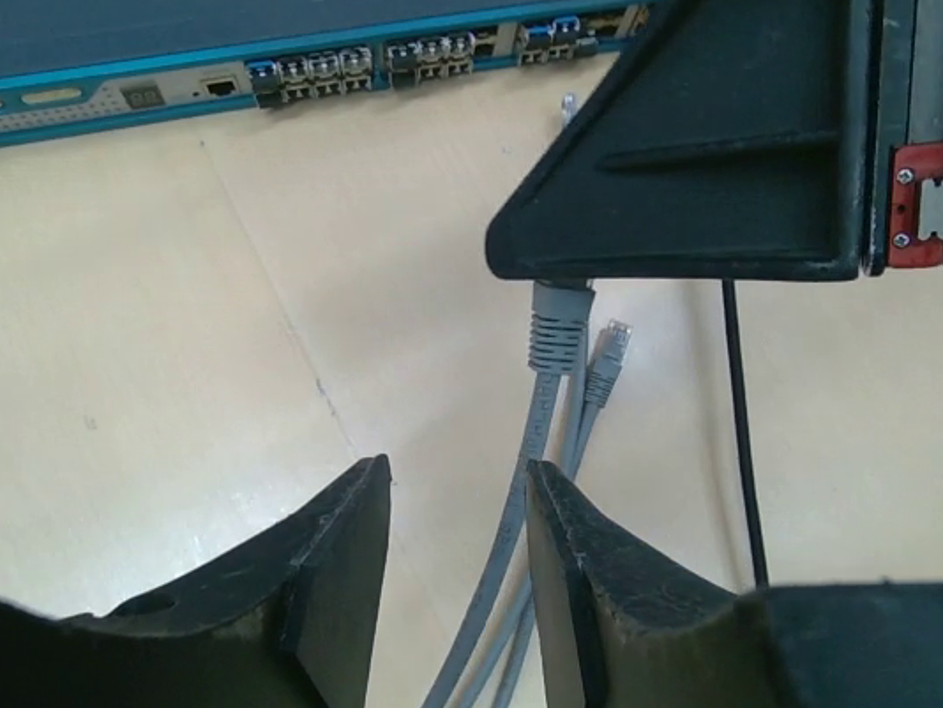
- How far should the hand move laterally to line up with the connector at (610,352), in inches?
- Right 2.7 in.
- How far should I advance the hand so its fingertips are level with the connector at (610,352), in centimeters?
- About 14.6 cm.
